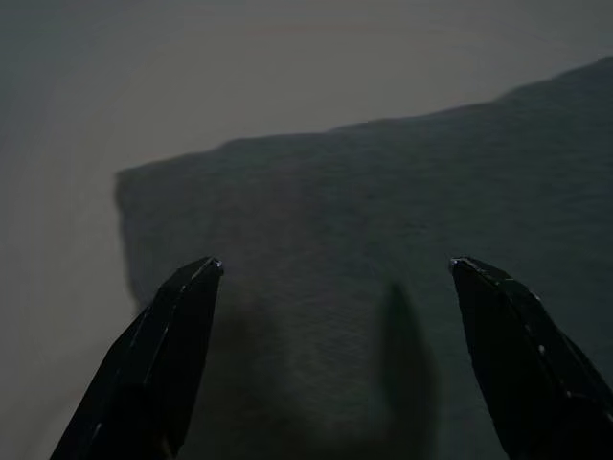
**Question:** The surface at (455, 182) farther than the surface at (405, 333) by? Measure in millimetres.
**Answer:** Estimated 29 mm.

**Question:** Depth of the surface at (69, 433) from the viewer? Measure in millimetres.
**Answer:** Around 60 mm.

**Question:** How far does the surface at (190, 316) lie from the point of view of this shot? Measure in millimetres.
**Answer:** Its depth is about 87 mm.

**Question:** How far does the surface at (368, 336) lie from the point of view of this shot? Measure in millimetres.
**Answer:** Around 138 mm.

**Question:** How far does the surface at (250, 258) lie from the point of view of this shot? Measure in millimetres.
**Answer:** Roughly 152 mm.

**Question:** how far away is the surface at (368, 336) from the surface at (264, 294)
Measure in millimetres.
**Answer:** approx 40 mm

**Question:** Find the distance between the surface at (264, 294) and the camera. Measure in millimetres.
**Answer:** About 144 mm.

**Question:** Between the surface at (455, 182) and the surface at (250, 258), what's the distance? Measure in millimetres.
**Answer:** Roughly 92 mm in a straight line.

